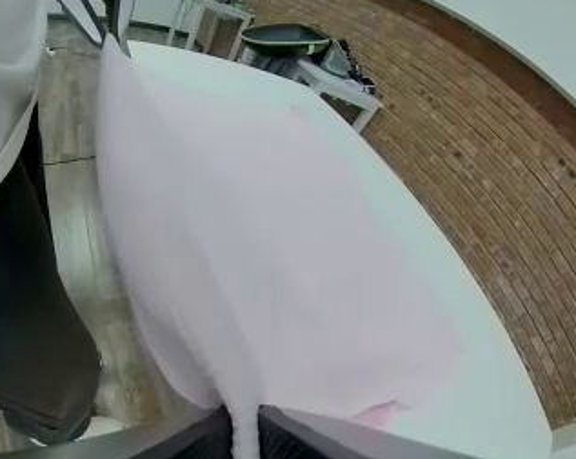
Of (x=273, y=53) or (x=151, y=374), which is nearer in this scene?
(x=151, y=374)

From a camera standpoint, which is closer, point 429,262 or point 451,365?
point 451,365

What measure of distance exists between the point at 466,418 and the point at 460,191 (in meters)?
1.404

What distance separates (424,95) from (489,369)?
157.9cm

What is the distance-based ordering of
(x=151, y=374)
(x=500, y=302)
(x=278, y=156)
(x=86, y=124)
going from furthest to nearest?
(x=86, y=124)
(x=500, y=302)
(x=151, y=374)
(x=278, y=156)

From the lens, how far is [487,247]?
1301 mm

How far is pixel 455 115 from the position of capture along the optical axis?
1.391 m

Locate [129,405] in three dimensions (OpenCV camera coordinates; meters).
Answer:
(-0.498, 0.555, 0.667)

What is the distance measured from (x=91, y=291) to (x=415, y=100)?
1.908 meters

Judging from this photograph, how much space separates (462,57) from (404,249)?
1.525 meters

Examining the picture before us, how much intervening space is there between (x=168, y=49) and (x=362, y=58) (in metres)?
1.573

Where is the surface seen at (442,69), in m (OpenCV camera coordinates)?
(0.875, -0.913, 1.405)

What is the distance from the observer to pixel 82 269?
87.0cm

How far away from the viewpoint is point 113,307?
2.778 ft

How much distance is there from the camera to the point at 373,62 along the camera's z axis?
1712 mm

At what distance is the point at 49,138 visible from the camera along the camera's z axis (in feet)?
3.900

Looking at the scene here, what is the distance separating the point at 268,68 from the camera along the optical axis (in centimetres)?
150.9

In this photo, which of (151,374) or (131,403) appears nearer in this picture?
(131,403)

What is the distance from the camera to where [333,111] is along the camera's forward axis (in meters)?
0.844

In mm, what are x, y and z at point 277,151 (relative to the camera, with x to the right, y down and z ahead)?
(-15, -121, 423)

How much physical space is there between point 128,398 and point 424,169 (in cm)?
179.5

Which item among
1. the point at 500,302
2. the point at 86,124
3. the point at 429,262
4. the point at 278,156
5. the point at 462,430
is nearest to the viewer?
the point at 462,430

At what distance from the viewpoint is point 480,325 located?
43.4 cm
